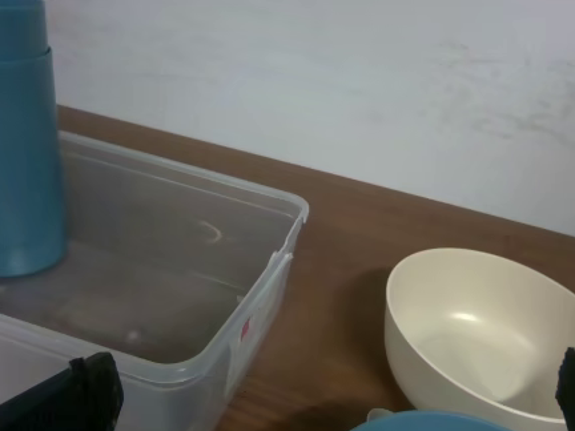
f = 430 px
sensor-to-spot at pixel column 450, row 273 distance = 36.0 centimetres.
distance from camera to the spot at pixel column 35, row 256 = 35.4 centimetres.
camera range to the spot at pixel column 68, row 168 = 37.6 centimetres.
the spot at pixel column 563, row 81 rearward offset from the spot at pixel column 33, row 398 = 41.3 centimetres.
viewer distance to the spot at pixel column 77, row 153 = 36.7 centimetres.
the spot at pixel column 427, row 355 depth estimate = 33.9 centimetres.
